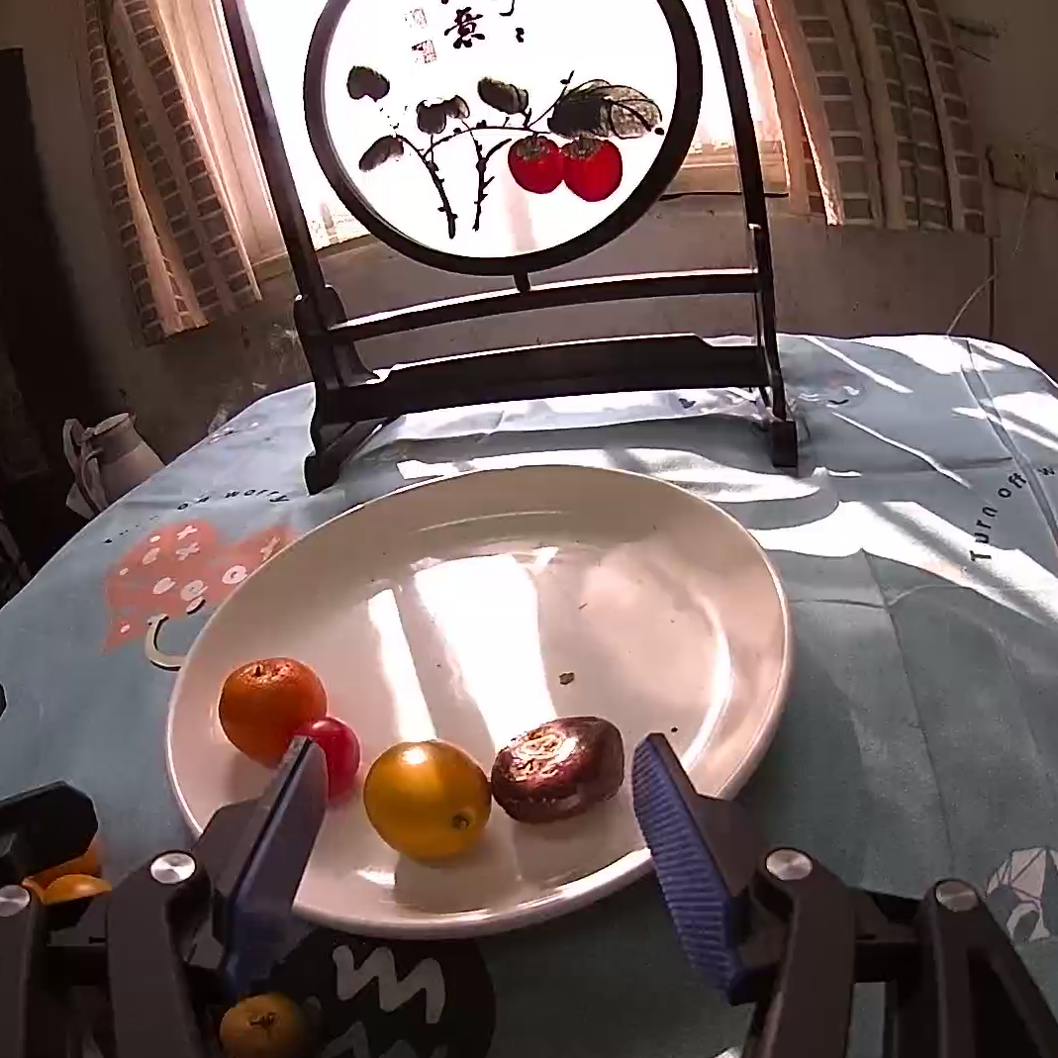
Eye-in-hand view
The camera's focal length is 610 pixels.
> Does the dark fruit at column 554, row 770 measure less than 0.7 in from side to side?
no
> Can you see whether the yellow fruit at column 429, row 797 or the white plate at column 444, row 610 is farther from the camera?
the white plate
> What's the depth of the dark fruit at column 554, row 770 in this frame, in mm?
174 mm
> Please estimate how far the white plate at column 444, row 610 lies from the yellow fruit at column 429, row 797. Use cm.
13.6 cm
